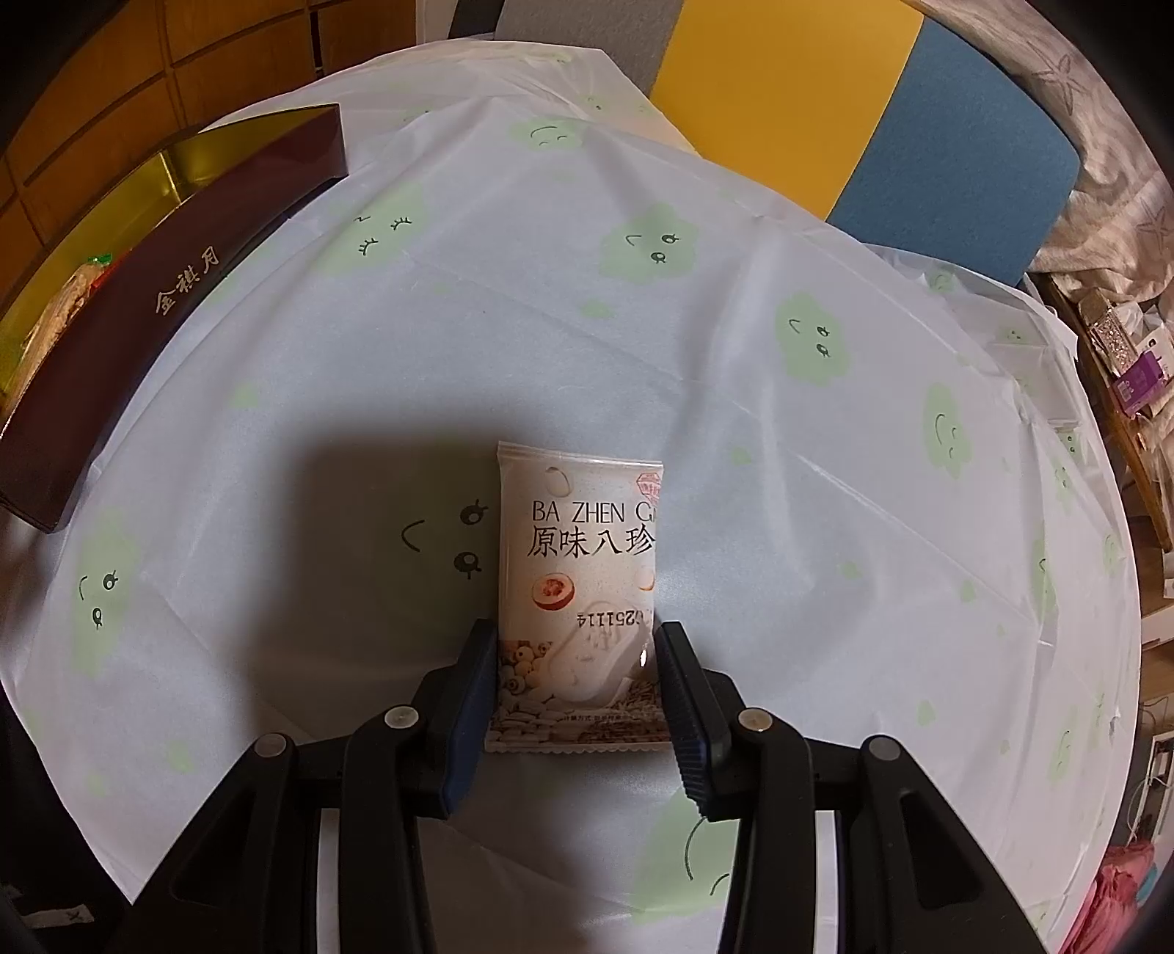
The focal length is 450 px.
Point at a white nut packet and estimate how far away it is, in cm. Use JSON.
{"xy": [577, 674], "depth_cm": 10.3}
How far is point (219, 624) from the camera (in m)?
0.101
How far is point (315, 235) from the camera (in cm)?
16.5
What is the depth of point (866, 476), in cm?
15.6
